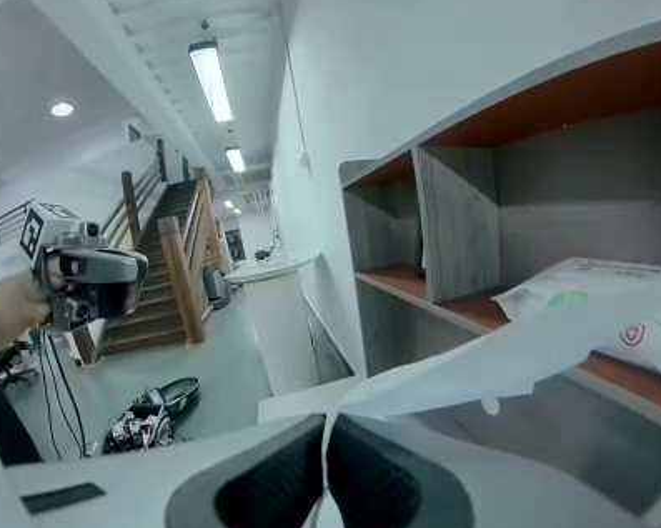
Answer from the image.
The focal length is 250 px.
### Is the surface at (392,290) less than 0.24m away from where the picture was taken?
No.

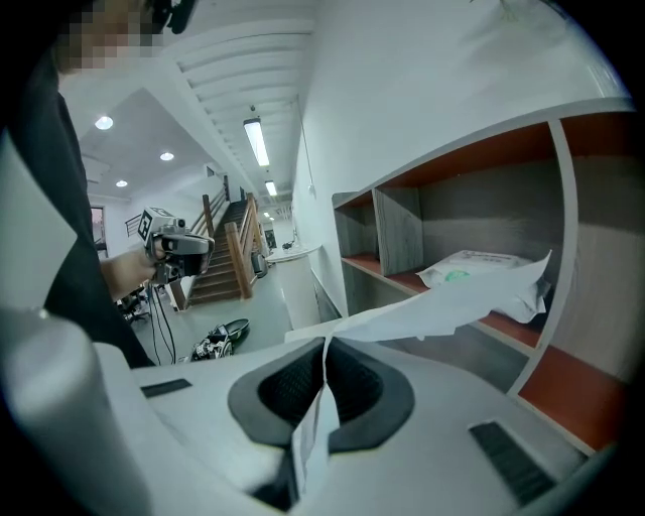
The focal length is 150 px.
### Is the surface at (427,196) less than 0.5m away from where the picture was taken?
Yes.

